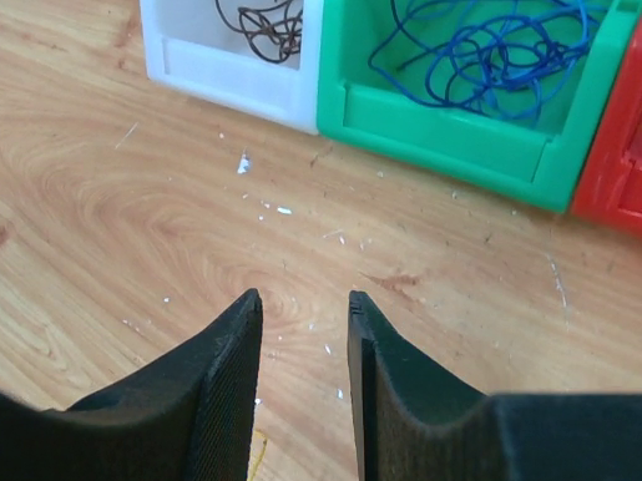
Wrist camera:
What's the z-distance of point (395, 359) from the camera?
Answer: It's about 9.4 cm away.
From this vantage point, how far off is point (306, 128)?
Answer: 26.8 cm, roughly.
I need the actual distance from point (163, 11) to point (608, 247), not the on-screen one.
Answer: I get 25.8 cm.
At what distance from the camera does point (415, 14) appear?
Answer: I'd say 27.7 cm.
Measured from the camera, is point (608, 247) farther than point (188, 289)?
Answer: nope
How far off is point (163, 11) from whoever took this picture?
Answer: It's roughly 29.7 cm from the lens.
